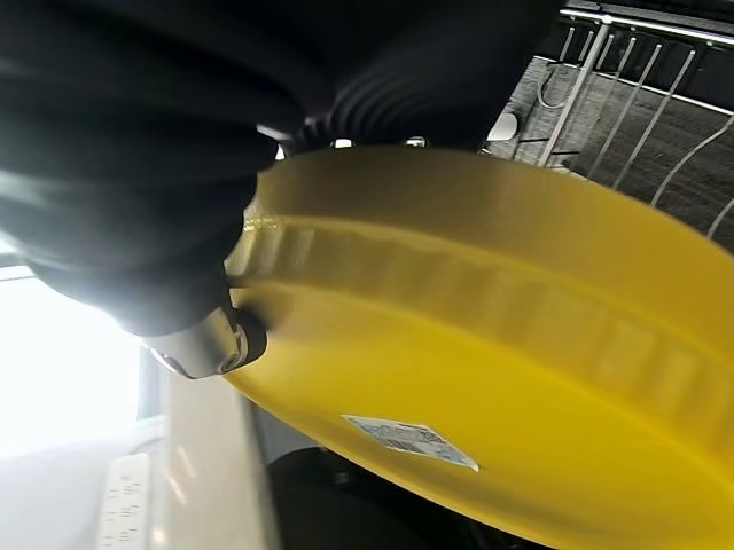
Query: does the point at [92, 170] sit closer to the lens than the point at [323, 397] does
Result: Yes
Query: Does the point at [468, 274] lie beyond 1 in of the camera?
Result: Yes
Query: Please report the distance between the lens and the point at [513, 452].
Result: 5.2 in
Query: How far off is the point at [348, 328] from whoever took this picture?
Result: 4.1 in
Query: Let me know the depth of the point at [705, 531].
Result: 4.4 in
Query: How far is the point at [567, 464] from me, looking through this camera?
Result: 4.8 in
Query: What's the 3D distance the point at [348, 328] to the point at [92, 170]?
Result: 2.8 in
